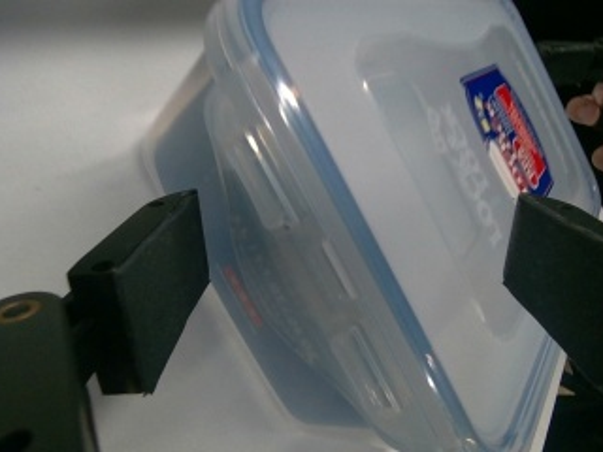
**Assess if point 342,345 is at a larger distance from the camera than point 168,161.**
no

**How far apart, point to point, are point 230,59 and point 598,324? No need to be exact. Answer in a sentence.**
I get 88 mm.

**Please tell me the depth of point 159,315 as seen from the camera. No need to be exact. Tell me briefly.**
Roughly 77 mm.

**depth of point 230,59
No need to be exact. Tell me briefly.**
Roughly 76 mm.

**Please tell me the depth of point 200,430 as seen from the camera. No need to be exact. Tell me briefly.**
About 115 mm from the camera.

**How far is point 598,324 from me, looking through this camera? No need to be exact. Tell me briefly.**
About 77 mm from the camera.

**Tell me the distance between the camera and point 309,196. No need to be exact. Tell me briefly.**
76 mm or so.

